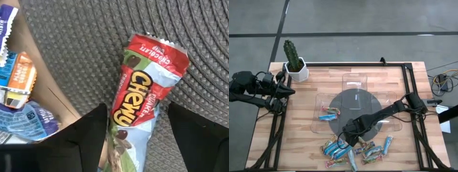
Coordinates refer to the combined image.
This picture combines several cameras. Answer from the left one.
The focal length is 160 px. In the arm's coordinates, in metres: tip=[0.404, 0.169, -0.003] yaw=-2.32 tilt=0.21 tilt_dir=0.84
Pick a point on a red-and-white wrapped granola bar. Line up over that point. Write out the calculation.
Red-and-white wrapped granola bar: at (142, 90)
Going straight down, the gripper lands at: (142, 110)
Offset right in the picture ≈ 0.002 m
Offset up in the picture ≈ 0.023 m
Picture right, in the arm's axes = (cos(yaw), sin(yaw)) = (cos(-2.32), sin(-2.32)) = (-0.681, -0.732)
Picture up, in the arm's axes = (-sin(yaw), cos(yaw)) = (0.732, -0.681)
Move = offset right × picture right + offset up × picture up = 0.002 × (-0.681, -0.732) + 0.023 × (0.732, -0.681) = (0.015, -0.017) m
Goal = tip + move = (0.404, 0.169) + (0.015, -0.017) = (0.419, 0.152) m
Length of the move = √(0.015² + (-0.017)²) = 0.023 m
Already lined up (within 0.02 m)? 0.023 ≥ 0.02, so no
